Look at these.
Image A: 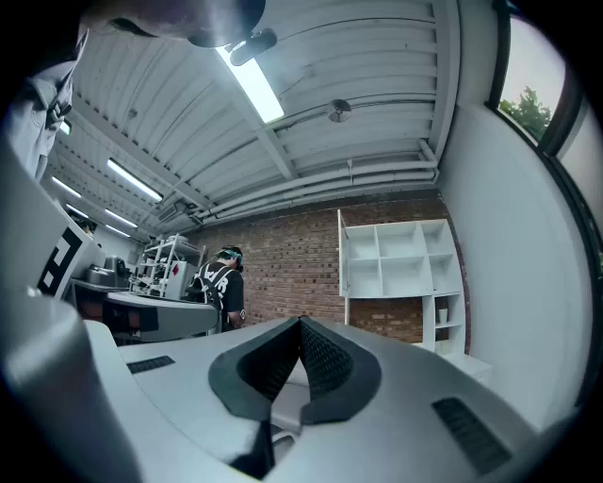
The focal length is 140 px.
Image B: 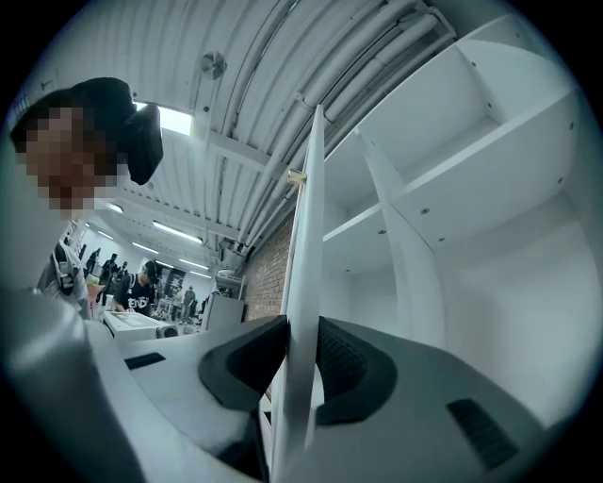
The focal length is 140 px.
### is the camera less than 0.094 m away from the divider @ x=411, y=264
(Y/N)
N

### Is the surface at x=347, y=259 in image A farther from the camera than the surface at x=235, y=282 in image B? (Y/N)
N

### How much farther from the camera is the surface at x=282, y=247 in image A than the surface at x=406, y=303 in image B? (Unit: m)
1.80

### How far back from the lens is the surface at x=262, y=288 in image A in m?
1.79

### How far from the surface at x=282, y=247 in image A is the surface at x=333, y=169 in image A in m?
1.34

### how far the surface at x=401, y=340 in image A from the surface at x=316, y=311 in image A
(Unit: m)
0.90

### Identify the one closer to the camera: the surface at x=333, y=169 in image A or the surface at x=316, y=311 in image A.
surface at x=316, y=311 in image A

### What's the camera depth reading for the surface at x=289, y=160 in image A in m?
1.73

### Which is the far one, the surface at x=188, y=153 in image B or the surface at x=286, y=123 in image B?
surface at x=188, y=153 in image B

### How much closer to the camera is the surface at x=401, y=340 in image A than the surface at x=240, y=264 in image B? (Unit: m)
2.80

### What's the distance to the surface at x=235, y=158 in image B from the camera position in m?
1.25

